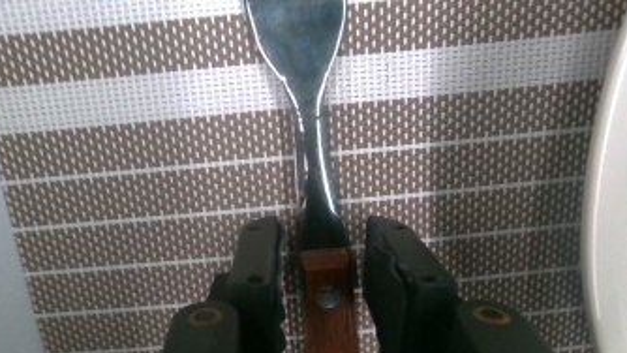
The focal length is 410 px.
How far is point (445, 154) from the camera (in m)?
0.11
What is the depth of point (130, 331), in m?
0.12
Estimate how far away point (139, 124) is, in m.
0.10
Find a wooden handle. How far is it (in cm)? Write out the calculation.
Pixel: (329, 320)
Endpoints: (306, 352), (356, 348)
Size in the image = sqrt((356 - 306)**2 + (352 - 348)**2) = 50 px
Physical size ~ 1.2 cm
Distance = focal length * physical size / size in the image = 410 * 1.2 / 50 = 9.8 cm
